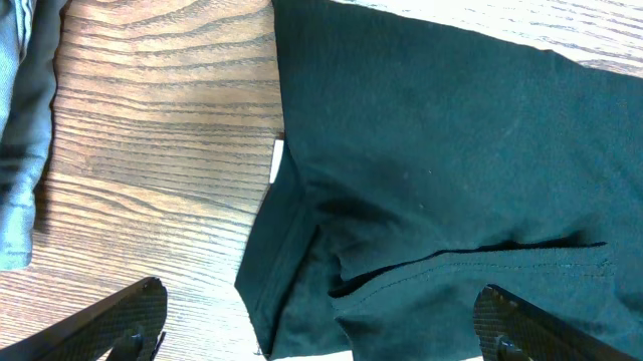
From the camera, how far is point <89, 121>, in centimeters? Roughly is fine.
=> 18
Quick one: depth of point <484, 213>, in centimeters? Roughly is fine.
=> 18
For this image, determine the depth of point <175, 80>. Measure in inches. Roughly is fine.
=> 7
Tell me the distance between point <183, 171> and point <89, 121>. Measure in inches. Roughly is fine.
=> 2
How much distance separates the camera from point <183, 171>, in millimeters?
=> 192
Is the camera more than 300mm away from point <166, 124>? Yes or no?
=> No
